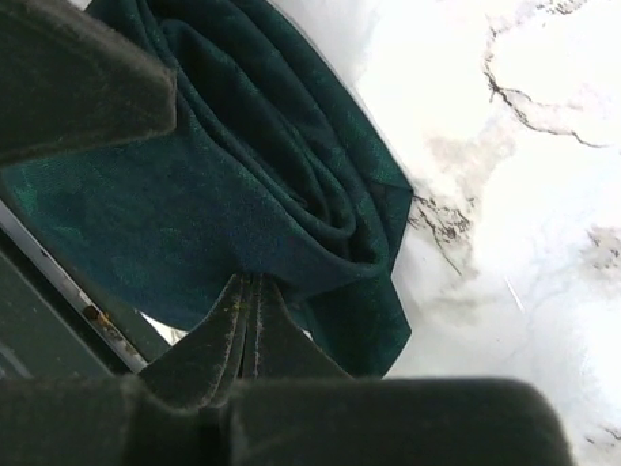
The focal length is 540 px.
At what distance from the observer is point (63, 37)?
0.078m

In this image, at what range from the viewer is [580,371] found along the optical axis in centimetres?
15.5

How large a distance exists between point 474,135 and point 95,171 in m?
0.097

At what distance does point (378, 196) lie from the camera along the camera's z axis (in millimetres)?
152

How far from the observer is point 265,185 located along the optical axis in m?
0.128

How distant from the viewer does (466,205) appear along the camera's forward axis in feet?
0.492

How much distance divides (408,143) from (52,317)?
172mm

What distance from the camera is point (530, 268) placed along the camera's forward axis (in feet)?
0.492

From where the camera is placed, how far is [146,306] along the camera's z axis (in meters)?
0.149

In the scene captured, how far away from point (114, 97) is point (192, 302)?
0.070 m

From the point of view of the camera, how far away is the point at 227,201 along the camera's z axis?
124 mm

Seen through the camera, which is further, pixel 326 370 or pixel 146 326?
pixel 146 326

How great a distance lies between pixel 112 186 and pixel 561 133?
0.112 m

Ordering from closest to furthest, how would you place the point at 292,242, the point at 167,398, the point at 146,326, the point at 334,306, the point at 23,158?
the point at 167,398
the point at 23,158
the point at 292,242
the point at 334,306
the point at 146,326

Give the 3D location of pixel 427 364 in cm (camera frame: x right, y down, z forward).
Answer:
(3.6, 4.1, 17.1)

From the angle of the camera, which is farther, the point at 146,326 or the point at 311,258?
the point at 146,326

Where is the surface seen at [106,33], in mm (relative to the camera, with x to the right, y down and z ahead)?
(-33, -33, 84)

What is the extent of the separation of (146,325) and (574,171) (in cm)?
16.1

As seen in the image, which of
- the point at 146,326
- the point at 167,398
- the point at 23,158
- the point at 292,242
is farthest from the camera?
the point at 146,326

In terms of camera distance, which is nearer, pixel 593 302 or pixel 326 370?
pixel 326 370

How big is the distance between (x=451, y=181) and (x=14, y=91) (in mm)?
110

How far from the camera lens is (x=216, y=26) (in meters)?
0.132

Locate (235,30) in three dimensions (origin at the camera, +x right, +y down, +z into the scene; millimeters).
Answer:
(-19, -52, 133)
